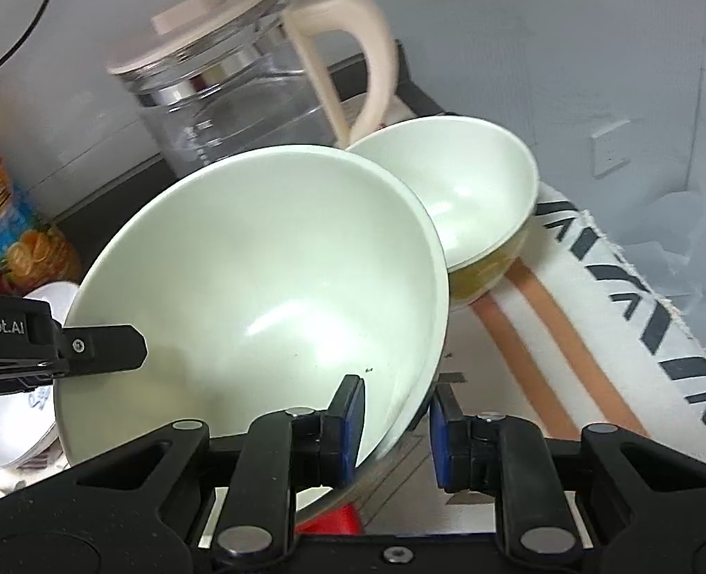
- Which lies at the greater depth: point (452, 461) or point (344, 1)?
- point (344, 1)
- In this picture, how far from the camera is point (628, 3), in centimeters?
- 56.9 cm
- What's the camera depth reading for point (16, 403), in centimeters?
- 42.0 cm
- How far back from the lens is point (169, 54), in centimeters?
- 29.2 cm
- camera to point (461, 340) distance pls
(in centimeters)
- 31.5 cm
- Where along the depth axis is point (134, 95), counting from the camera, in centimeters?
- 33.6 cm
